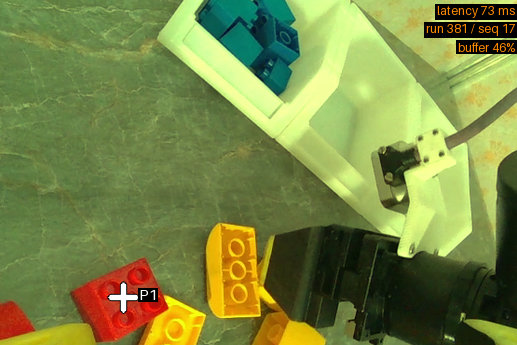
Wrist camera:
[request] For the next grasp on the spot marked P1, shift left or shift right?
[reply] left
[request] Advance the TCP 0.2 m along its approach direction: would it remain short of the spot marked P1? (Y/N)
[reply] N
